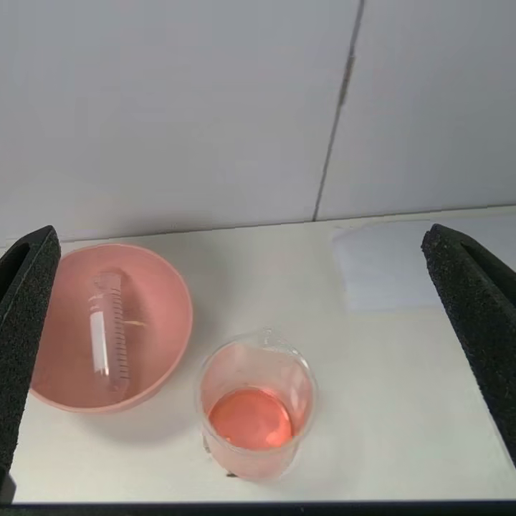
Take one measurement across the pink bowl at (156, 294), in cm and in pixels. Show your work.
Actual size ≈ 14.6 cm
Edge pixels: (97, 412), (136, 246)
Size in pixels = sqrt((136 - 97)^2 + (412 - 246)^2) = 171 px
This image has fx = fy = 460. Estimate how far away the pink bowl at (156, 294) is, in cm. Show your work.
Depth = focal length * actual size / size in pixels = 460 * 14.6 / 171 = 39.3 cm
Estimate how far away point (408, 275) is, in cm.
46.7
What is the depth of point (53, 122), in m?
0.378
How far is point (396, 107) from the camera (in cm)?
39.6
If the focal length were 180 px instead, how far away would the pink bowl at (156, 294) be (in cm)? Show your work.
Depth = focal length * actual size / size in pixels = 180 * 14.6 / 171 = 15.4 cm
